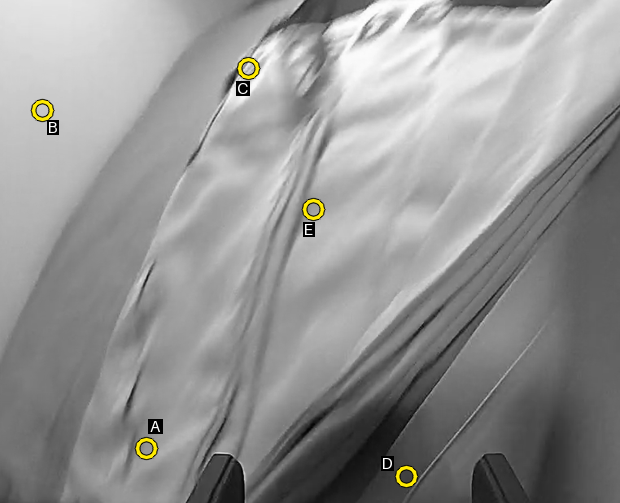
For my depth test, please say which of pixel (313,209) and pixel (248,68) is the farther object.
pixel (248,68)
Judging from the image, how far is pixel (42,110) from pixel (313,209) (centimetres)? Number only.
52.1
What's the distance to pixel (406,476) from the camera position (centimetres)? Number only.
18.4
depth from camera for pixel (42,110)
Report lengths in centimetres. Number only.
61.6
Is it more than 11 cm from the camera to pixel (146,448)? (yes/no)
yes
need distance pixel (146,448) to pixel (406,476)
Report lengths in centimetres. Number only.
15.9
